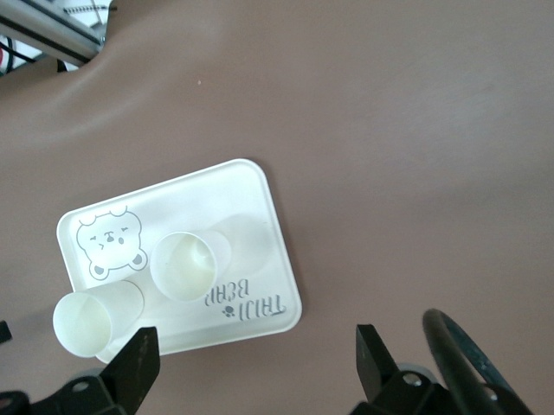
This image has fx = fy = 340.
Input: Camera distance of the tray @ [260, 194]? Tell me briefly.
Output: The camera is 16.1 in from the tray @ [260, 194].
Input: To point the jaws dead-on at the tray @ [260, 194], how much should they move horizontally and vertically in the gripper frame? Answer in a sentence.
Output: Move the gripper 0.4 in to the left and 1.9 in up.
